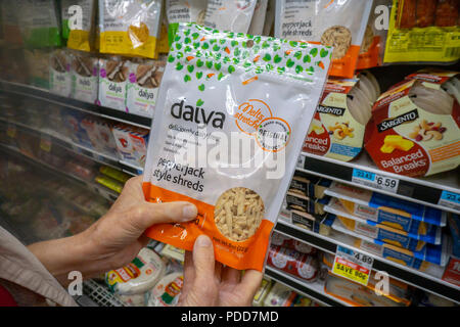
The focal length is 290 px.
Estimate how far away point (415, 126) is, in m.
0.325
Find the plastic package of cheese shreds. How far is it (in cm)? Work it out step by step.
Position in the image: (217, 128)
Edges: (217, 259), (251, 36)
Size in the image = √((251 − 217)² + (259 − 36)²) = 226 px
Physical size ≈ 22.0 cm
Distance from the camera = focal length × physical size ÷ size in the image = 290 × 22.0 ÷ 226 = 28.2 cm
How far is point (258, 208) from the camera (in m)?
0.281
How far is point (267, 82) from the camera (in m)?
0.281
